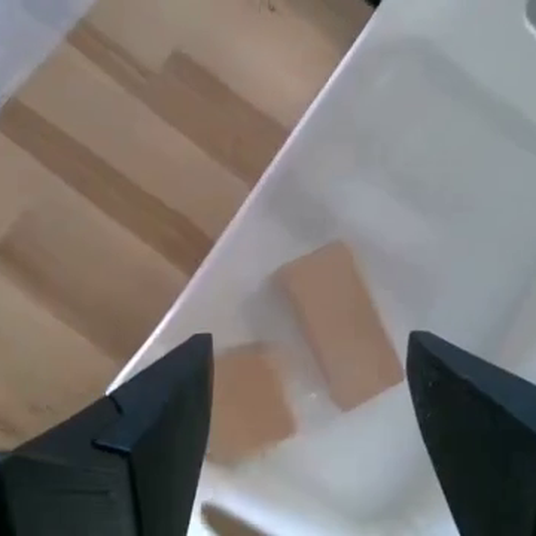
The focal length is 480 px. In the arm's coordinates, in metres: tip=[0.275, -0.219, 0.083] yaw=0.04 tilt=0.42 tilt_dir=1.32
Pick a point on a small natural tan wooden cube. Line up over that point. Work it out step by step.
Small natural tan wooden cube: at (322, 280)
Where the gripper would land: (266, 324)
Gap right in the picture ≈ 0.021 m
Gap up in the picture ≈ 0.018 m
Picture right, in the arm's axes = (cos(yaw), sin(yaw)) = (cos(0.04), sin(0.04)) = (0.999, 0.040)
Picture up, in the arm's axes = (-sin(yaw), cos(yaw)) = (-0.040, 0.999)
Move = gap right * picture right + gap up * picture up = 0.021 * (0.999, 0.040) + 0.018 * (-0.040, 0.999) = (0.020, 0.019) m
New position = tip + move = (0.275, -0.219) + (0.020, 0.019) = (0.295, -0.200) m
Distance to move = sqrt(0.020^2 + 0.019^2) = 0.028 m
Lined up before the move (within 0.02 m)? 0.028 >= 0.02, so no
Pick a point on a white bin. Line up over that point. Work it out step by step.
White bin: at (526, 200)
Where the gripper would land: (266, 324)
Gap right in the picture ≈ 0.118 m
Gap up in the picture ≈ 0.055 m
Picture right, in the arm's axes = (cos(yaw), sin(yaw)) = (cos(0.04), sin(0.04)) = (0.999, 0.040)
Picture up, in the arm's axes = (-sin(yaw), cos(yaw)) = (-0.040, 0.999)
Move = gap right * picture right + gap up * picture up = 0.118 * (0.999, 0.040) + 0.055 * (-0.040, 0.999) = (0.116, 0.060) m
New position = tip + move = (0.275, -0.219) + (0.116, 0.060) = (0.391, -0.159) m
Distance to move = sqrt(0.116^2 + 0.060^2) = 0.131 m
Lined up before the move (within 0.02 m)? 0.131 >= 0.02, so no
